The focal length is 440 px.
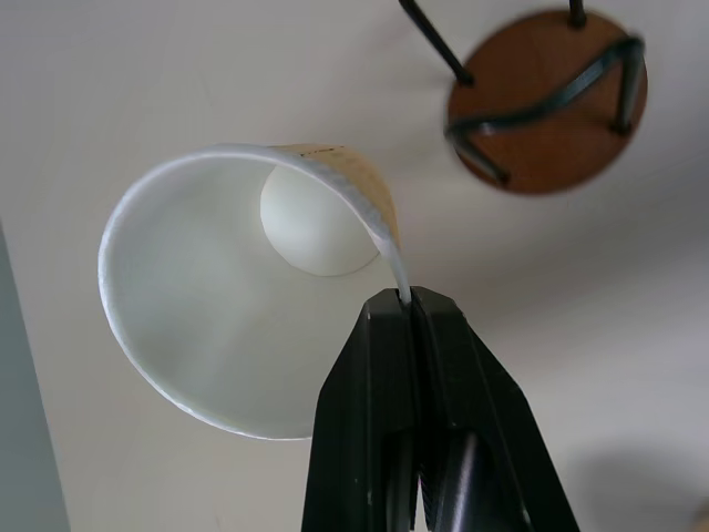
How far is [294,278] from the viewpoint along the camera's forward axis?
0.174 m

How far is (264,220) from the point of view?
6.79 inches

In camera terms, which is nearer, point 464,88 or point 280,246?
point 280,246

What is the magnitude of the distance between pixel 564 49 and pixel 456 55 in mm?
57

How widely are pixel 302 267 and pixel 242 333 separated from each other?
4.6 centimetres

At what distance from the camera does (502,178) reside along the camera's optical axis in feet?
0.808

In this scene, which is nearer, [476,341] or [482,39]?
[476,341]

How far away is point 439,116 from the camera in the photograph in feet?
0.870

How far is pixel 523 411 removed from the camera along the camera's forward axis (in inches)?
2.46

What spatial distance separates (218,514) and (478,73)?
40.4 cm

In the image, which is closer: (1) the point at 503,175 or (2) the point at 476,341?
(2) the point at 476,341

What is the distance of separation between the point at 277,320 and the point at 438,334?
92mm

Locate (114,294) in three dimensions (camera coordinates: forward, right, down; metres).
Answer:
(0.096, -0.053, 0.006)

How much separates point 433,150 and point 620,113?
100 millimetres

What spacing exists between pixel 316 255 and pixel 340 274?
12 millimetres

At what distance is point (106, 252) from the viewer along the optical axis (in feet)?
0.295

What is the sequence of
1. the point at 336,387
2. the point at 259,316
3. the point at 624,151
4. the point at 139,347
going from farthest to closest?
the point at 624,151 → the point at 259,316 → the point at 139,347 → the point at 336,387

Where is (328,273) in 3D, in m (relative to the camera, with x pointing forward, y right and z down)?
(0.178, -0.011, 0.002)

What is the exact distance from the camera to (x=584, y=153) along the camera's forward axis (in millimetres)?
225

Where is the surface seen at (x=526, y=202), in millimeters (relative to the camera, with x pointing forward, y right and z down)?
(250, 99, -38)

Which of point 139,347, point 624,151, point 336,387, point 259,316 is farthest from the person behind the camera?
point 624,151

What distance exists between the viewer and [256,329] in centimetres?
14.5

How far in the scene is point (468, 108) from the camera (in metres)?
0.251
